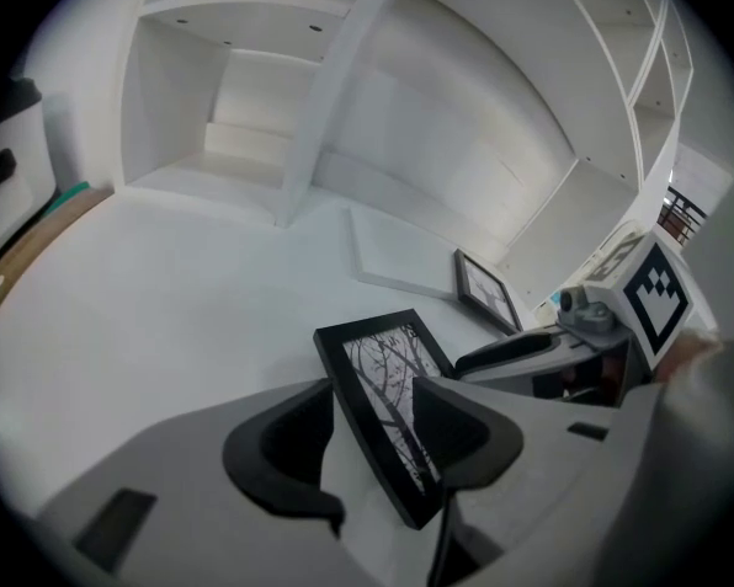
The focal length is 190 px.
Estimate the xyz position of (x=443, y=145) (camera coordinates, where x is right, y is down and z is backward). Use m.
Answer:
(0.179, -0.352, -0.349)

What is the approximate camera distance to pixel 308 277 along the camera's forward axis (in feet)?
0.623

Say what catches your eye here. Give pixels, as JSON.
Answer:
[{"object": "shelf", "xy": [217, 90]}]

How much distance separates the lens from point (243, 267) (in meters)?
0.162

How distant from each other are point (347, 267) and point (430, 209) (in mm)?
357

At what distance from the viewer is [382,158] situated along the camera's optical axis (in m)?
0.369

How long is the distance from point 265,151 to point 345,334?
43.9cm

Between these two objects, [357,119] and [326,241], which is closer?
[326,241]

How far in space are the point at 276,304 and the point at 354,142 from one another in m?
0.393

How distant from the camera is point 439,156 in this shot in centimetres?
36.9

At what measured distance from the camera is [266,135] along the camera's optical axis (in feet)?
0.986

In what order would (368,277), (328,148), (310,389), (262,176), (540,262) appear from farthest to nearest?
(540,262), (328,148), (262,176), (368,277), (310,389)

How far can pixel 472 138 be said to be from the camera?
331mm

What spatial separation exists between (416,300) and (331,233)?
15.8 cm

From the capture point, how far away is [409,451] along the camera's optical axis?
10.1 centimetres

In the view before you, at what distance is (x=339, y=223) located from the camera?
0.300 m

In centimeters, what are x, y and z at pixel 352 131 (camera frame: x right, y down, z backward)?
(-3.4, -35.0, -32.3)

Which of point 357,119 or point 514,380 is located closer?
point 514,380
